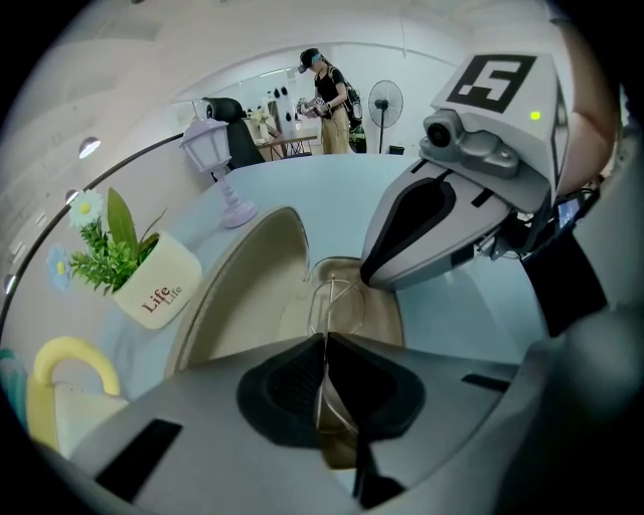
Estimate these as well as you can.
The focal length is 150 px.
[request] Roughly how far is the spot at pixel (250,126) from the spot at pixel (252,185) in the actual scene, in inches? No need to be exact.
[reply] 51 in.
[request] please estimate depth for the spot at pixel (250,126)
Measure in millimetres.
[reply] 1049 mm.
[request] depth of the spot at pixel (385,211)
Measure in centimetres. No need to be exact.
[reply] 12 cm.
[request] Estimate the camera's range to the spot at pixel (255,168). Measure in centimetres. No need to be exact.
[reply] 52 cm.
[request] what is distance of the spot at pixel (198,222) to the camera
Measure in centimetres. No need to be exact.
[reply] 30 cm.
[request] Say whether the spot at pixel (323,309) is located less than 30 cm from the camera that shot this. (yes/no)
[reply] Yes.
